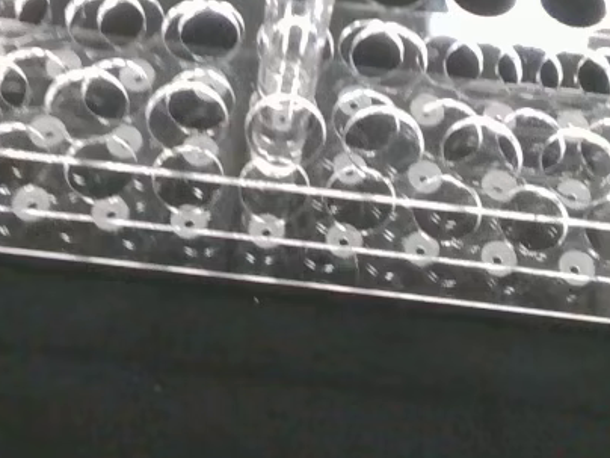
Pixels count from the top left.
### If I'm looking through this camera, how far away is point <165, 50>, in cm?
I'd say 24.5 cm.

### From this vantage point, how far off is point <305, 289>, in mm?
The depth is 281 mm.

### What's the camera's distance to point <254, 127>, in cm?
23.9 cm from the camera.

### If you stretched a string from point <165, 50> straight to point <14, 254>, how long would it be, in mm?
Looks like 80 mm.

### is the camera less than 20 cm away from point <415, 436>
No

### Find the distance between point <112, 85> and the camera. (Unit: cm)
The depth is 25.0 cm.

